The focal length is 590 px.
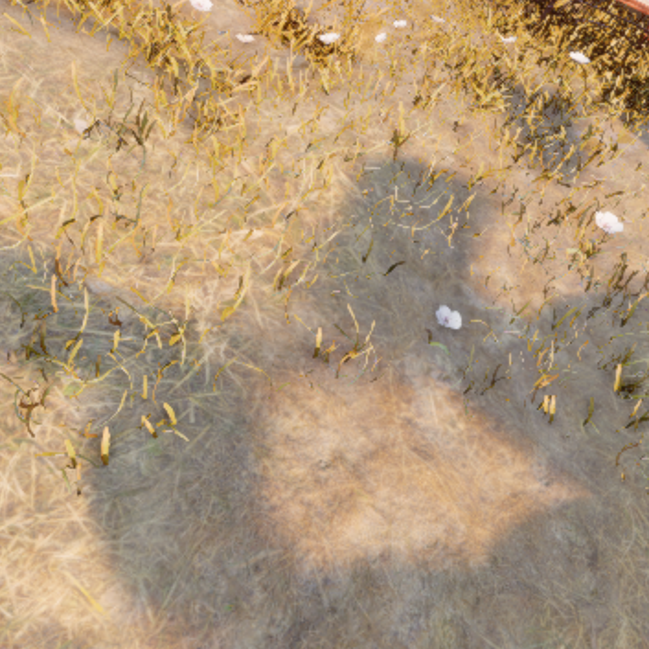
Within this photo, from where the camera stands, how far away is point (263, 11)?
723 cm

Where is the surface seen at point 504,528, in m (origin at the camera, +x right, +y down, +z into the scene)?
(1.29, 1.44, 4.11)

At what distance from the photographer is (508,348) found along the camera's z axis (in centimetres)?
520

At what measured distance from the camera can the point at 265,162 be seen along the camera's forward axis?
4978mm

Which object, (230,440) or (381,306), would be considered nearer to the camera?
(230,440)

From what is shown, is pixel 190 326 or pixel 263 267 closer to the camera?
pixel 190 326

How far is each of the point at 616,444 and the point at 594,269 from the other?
2079 mm

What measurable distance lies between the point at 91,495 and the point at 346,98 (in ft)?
15.3

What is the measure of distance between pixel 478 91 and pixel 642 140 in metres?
2.48

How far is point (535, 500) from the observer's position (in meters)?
4.29

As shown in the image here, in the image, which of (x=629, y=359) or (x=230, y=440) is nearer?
(x=230, y=440)

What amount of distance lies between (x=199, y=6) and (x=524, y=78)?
4315 millimetres

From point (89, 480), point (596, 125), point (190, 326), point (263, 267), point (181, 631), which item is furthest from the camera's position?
point (596, 125)

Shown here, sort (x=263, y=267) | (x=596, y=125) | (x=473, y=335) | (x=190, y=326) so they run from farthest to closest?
1. (x=596, y=125)
2. (x=473, y=335)
3. (x=263, y=267)
4. (x=190, y=326)

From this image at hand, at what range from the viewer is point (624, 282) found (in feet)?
19.5

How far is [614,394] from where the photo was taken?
5063 millimetres

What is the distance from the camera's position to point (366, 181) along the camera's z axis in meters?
5.70

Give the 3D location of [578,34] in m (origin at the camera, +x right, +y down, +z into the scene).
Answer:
(3.83, -4.38, 8.34)

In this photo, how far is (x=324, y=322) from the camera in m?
4.77

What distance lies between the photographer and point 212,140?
5.23 m

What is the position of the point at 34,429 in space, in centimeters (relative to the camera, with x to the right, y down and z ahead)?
(-162, 58, 355)

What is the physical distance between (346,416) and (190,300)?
142 cm

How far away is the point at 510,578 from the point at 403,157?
161 inches
